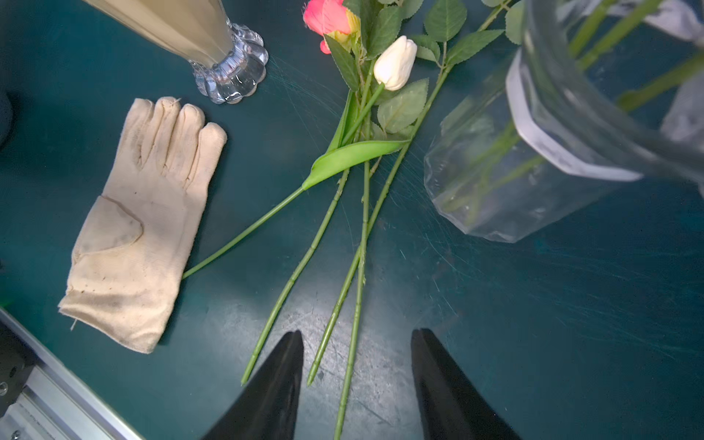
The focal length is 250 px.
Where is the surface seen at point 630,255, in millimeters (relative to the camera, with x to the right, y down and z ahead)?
(238, 37, 210)

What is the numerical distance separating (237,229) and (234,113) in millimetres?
127

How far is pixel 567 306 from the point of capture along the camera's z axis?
0.212m

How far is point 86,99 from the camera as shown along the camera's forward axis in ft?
1.076

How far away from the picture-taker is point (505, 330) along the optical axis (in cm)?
21.7

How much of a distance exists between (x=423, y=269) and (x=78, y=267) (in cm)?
37.3

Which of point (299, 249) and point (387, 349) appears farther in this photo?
point (299, 249)

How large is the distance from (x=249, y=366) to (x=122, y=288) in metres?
0.168

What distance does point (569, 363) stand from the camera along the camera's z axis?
206 mm

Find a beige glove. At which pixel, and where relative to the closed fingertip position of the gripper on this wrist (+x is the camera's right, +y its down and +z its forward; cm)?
[144, 228], offset (-23.5, -3.0, 18.3)

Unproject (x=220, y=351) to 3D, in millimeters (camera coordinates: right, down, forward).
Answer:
(-134, 135, 253)

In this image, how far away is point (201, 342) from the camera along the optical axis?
257 millimetres

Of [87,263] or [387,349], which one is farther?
[87,263]

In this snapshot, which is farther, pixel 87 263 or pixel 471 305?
pixel 87 263

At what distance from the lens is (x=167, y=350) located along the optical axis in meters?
0.262

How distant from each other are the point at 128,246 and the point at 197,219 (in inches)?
3.44

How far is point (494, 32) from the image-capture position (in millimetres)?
239

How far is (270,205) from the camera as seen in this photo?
0.266 m
